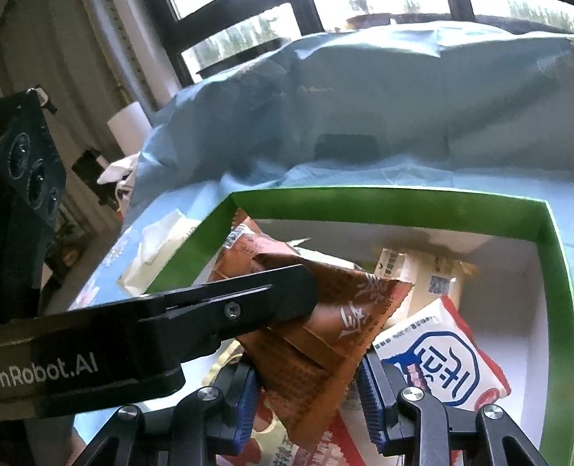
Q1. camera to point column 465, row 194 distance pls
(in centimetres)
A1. 15.4 cm

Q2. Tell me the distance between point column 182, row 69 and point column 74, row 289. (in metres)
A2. 1.511 m

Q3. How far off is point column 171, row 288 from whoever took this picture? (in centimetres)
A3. 21.6 cm

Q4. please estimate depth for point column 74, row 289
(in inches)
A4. 57.3 in

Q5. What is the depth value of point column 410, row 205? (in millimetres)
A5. 182 mm

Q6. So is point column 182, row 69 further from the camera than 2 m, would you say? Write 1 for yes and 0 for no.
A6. 0

